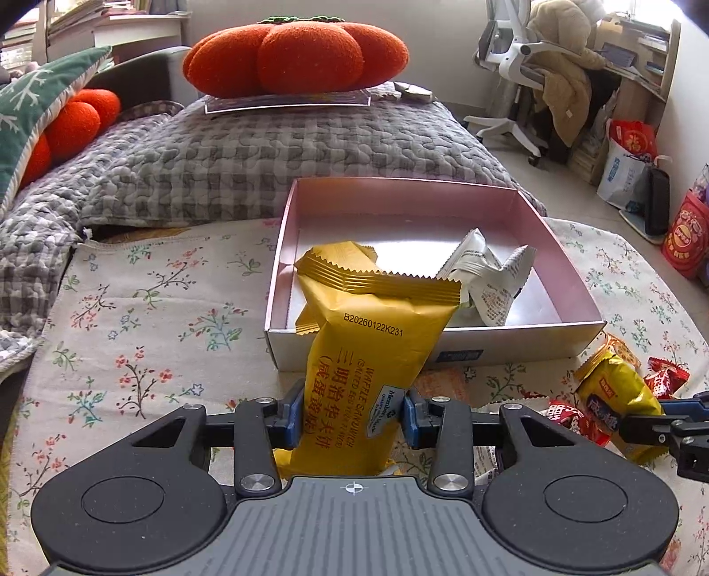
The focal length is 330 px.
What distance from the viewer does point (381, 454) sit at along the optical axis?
0.127m

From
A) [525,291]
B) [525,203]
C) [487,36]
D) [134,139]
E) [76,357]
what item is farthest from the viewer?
[487,36]

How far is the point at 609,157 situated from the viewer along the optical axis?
3.914ft

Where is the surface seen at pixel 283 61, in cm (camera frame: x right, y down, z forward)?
(-8.9, -30.4, 32.2)

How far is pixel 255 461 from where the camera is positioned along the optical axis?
6.9 cm

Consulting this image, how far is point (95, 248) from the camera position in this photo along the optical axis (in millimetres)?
275

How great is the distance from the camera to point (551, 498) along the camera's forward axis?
0.049m

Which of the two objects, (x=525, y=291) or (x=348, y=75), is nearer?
(x=525, y=291)

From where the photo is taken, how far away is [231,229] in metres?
0.322

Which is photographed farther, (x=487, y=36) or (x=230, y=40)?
(x=487, y=36)

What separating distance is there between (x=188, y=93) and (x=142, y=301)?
1.947 ft

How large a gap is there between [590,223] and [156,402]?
1507mm

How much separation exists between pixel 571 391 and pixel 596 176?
1820mm

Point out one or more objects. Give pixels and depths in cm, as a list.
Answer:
- box (510, 344): 20.9 cm
- waffle pack (377, 355): 12.0 cm

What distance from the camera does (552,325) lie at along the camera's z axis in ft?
0.651

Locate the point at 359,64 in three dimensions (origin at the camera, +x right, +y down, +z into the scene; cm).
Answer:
(0.6, -31.7, 34.9)

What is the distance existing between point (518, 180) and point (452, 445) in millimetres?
1529

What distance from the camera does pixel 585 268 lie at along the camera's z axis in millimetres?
329
